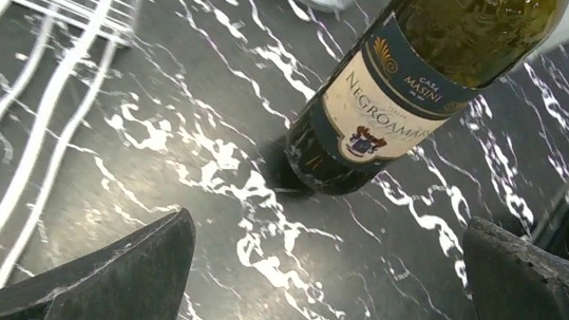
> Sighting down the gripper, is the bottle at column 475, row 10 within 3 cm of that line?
No.
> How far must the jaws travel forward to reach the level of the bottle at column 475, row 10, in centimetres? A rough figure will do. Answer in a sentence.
The along-axis distance from the fingertips to the bottle at column 475, row 10 works out to 10 cm.
